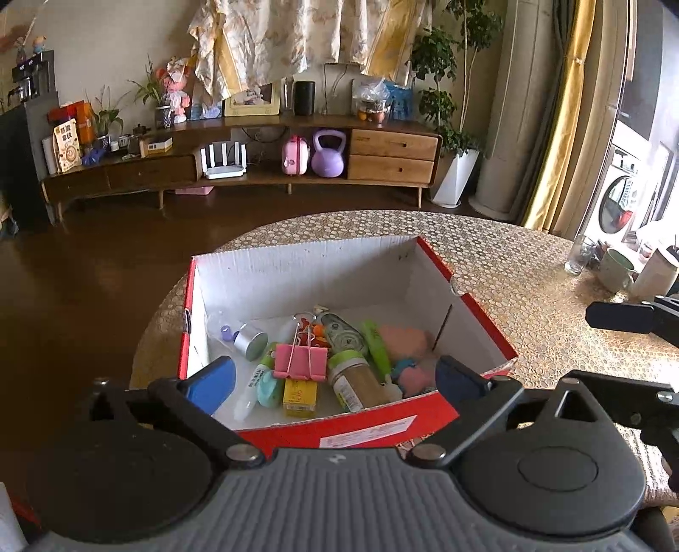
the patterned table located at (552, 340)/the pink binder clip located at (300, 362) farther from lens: The patterned table
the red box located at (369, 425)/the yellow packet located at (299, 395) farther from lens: The yellow packet
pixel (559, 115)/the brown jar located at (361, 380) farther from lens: Pixel (559, 115)
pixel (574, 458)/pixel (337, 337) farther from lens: Pixel (337, 337)
